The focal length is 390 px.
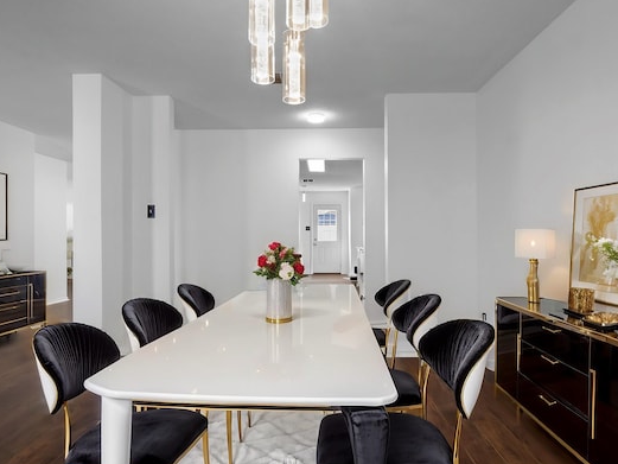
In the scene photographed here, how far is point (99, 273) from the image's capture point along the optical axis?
3.71 m

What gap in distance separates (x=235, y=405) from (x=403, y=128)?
373cm

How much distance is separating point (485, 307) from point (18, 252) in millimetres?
6295

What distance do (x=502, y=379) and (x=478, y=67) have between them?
272 centimetres

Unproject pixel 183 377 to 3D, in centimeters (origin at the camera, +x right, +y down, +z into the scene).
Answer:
(-41, 48, 129)

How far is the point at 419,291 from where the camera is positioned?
4.30 metres

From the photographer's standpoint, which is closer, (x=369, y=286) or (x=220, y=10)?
(x=220, y=10)

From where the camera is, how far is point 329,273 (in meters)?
13.1

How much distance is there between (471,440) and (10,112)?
6039 mm

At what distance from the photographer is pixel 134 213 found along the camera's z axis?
4.30 meters

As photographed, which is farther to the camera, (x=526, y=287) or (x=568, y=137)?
(x=526, y=287)

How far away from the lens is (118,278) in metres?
4.00

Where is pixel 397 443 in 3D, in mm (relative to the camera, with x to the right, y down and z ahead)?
(333, 790, 1458)

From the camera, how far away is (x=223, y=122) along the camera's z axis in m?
5.32

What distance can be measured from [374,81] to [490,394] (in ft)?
10.0

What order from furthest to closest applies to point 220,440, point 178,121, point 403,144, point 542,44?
1. point 178,121
2. point 403,144
3. point 542,44
4. point 220,440

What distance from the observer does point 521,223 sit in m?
3.36

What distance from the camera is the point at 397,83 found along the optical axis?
4.00m

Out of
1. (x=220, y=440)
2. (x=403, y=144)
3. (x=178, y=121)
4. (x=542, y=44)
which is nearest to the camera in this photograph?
(x=220, y=440)

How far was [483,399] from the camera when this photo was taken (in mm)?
3121

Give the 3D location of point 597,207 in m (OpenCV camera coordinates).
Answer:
(1.77, -0.15, 2.39)

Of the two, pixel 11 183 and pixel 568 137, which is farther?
pixel 11 183

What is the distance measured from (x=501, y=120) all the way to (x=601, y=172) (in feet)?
4.93
